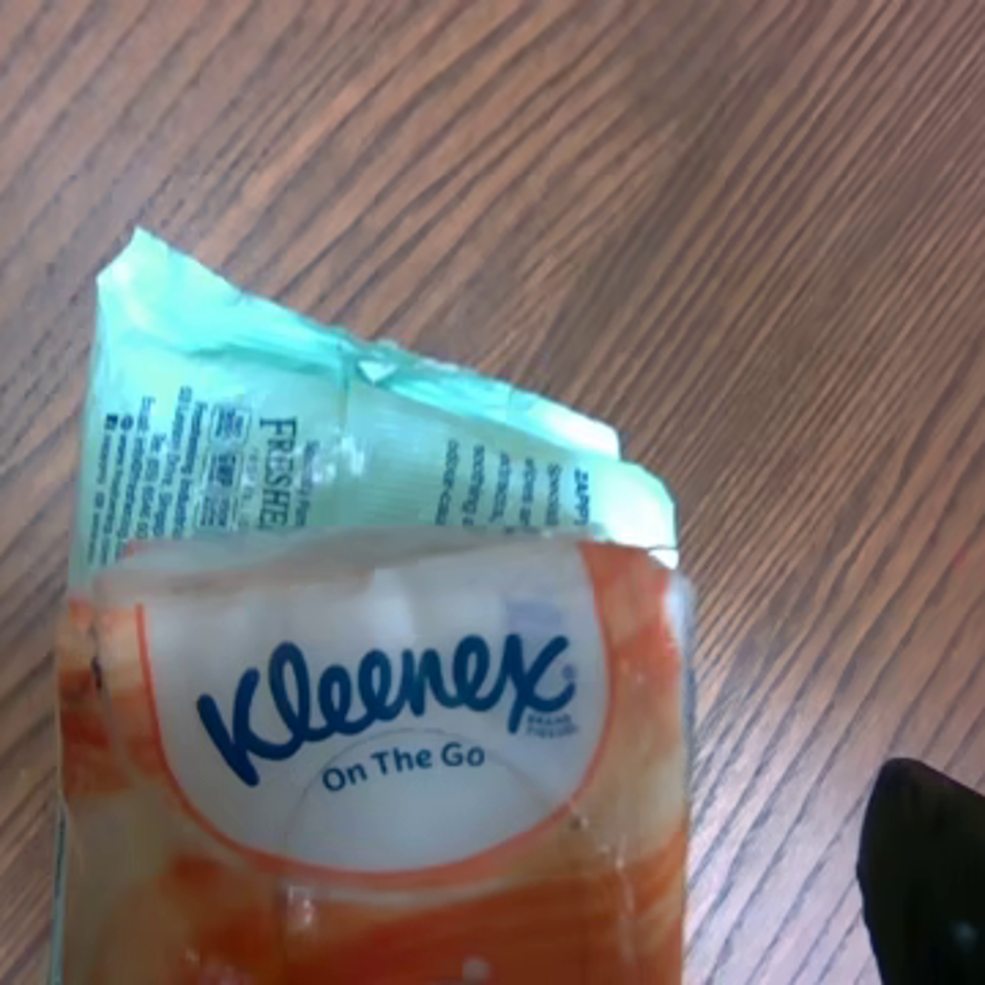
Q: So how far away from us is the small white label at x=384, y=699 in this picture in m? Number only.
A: 0.07
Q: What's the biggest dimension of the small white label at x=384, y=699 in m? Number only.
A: 0.04
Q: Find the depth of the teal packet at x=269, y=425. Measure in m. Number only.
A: 0.10
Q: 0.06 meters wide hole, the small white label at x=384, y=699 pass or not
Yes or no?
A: yes
